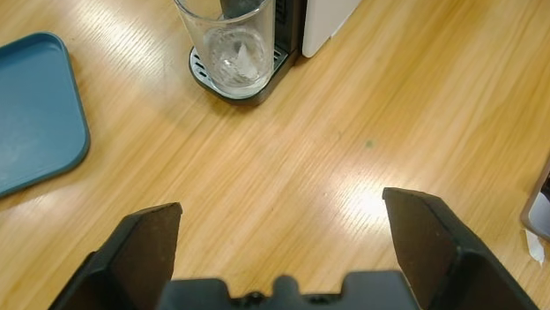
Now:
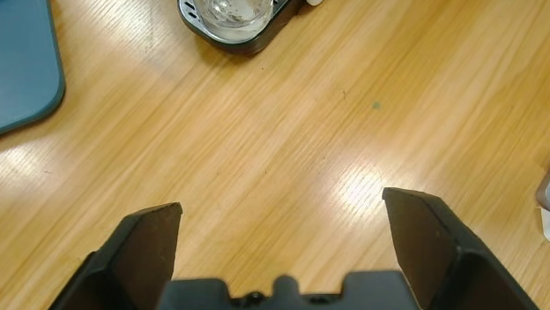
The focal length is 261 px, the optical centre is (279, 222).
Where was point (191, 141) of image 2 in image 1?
[205, 184]
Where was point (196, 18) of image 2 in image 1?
[206, 76]
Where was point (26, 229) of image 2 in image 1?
[58, 269]
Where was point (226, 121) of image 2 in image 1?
[236, 164]
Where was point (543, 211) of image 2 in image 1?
[527, 233]
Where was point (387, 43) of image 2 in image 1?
[376, 87]
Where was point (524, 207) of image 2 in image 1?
[511, 229]
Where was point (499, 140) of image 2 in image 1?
[483, 169]
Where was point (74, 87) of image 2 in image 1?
[98, 139]
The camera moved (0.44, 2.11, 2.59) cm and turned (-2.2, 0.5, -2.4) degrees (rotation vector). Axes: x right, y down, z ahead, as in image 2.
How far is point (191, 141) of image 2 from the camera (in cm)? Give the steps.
Same point in image 1: (205, 184)
Lens distortion: small
Without the rotation = (205, 184) rotated by (2.2, -0.5, 2.4) degrees = (204, 170)
Disparity in y = 170 − 141 = 29 px
Pixels from centre = 170 − 222 = -52 px
Depth = (focal length × move down − pixels from centre × move ahead) / disparity = (261 × 2.11 − (-52) × 2.59) / 29 = (550.71 − (-134.68)) / 29 = 685.39 / 29 = 23.6 cm
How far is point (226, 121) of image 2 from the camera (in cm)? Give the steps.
Same point in image 1: (236, 164)
Lens distortion: small
Without the rotation = (236, 164) rotated by (2.2, -0.5, 2.4) degrees = (236, 151)
Disparity in y = 151 − 121 = 30 px
Pixels from centre = 151 − 222 = -71 px
Depth = (focal length × move down − pixels from centre × move ahead) / disparity = (261 × 2.11 − (-71) × 2.59) / 30 = (550.71 − (-183.89)) / 30 = 734.6 / 30 = 24.5 cm
